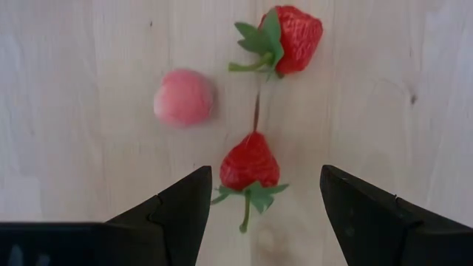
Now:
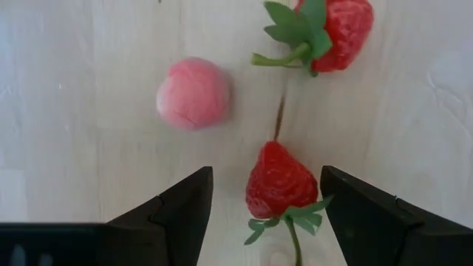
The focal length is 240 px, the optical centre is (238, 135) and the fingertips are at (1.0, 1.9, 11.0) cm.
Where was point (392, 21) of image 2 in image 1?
[338, 30]
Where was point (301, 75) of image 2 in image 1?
[271, 77]
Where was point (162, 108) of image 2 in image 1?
[158, 111]
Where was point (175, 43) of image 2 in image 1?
[165, 59]
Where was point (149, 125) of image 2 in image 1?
[147, 127]
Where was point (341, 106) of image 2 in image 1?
[305, 100]
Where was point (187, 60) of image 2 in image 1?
[177, 71]
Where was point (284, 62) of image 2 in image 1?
[254, 68]
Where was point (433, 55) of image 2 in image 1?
[373, 55]
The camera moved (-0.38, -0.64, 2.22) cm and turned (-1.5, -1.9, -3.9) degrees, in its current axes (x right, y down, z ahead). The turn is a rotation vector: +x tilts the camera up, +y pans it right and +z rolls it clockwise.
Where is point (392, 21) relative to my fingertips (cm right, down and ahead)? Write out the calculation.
Match in image 1: (338, 30)
Lens distortion: small
With the camera's turn undone = (338, 30) rotated by (1.5, 1.9, 3.9) degrees = (356, 28)
Disparity in x = 356 - 392 = -36 px
Pixels from centre = 356 - 238 = 118 px
Depth = (focal length * move right - pixels from centre * move ahead) / disparity = (240 * (-0.38) - 118 * 2.22) / (-36) = (-91.2 - 261.96) / (-36) = -353.16 / (-36) = 9.8 cm
Right of the camera = (x - centre x) * depth / focal length = (392 - 238) * 9.8 / 240 = 6.3 cm
Down from the camera = (y - centre y) * depth / focal length = (21 - 135) * 9.8 / 240 = -4.7 cm
Offset = (right, down, depth) - fingertips = (6.3, -4.7, 9.8) - (1.0, 1.9, 11.0) = (5.3, -6.6, -1.2) cm
Between the fingers? no
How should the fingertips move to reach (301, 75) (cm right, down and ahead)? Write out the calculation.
Match in image 1: (271, 77)
Lens distortion: small
With the camera's turn undone = (271, 77) rotated by (1.5, 1.9, 3.9) degrees = (284, 73)
Disparity in x = 284 - 301 = -17 px
Pixels from centre = 284 - 238 = 46 px
Depth = (focal length * move right - pixels from centre * move ahead) / disparity = (240 * (-0.38) - 46 * 2.22) / (-17) = (-91.2 - 102.12) / (-17) = -193.32 / (-17) = 11.4 cm
Right of the camera = (x - centre x) * depth / focal length = (301 - 238) * 11.4 / 240 = 3.0 cm
Down from the camera = (y - centre y) * depth / focal length = (75 - 135) * 11.4 / 240 = -2.9 cm
Offset = (right, down, depth) - fingertips = (3.0, -2.9, 11.4) - (1.0, 1.9, 11.0) = (2.0, -4.8, 0.4) cm
Between the fingers? no
